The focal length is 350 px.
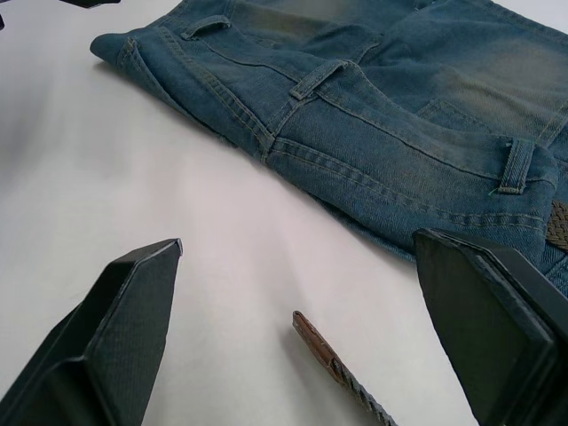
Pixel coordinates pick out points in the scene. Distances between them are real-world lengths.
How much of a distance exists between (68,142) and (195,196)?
0.125 m

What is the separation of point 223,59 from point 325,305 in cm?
25.5

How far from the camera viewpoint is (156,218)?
0.235 metres

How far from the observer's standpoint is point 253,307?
7.78 inches

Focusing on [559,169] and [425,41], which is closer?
[559,169]

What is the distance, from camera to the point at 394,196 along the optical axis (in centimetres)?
23.1

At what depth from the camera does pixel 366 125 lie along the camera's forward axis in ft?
0.872

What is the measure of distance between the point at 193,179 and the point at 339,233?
113mm

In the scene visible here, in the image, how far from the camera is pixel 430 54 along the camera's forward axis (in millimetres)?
329

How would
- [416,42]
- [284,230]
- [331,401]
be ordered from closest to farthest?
[331,401] < [284,230] < [416,42]

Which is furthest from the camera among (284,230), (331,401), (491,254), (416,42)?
(416,42)

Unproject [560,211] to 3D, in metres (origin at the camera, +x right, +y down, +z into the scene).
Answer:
(0.181, 0.000, 0.222)

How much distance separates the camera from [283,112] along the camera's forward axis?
278 millimetres

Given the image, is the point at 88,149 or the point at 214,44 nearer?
the point at 88,149

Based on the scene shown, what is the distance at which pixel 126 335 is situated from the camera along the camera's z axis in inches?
2.61

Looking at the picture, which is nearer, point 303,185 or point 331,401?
point 331,401

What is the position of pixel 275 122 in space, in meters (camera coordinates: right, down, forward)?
(-0.005, -0.069, 0.271)

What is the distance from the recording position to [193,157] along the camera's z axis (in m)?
0.269

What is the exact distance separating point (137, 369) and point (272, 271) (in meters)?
0.143

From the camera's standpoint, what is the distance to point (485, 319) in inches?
2.57

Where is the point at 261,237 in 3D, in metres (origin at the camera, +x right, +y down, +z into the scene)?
(-0.014, 0.017, 0.227)

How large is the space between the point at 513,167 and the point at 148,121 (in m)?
0.280

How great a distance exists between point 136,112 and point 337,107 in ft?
0.564
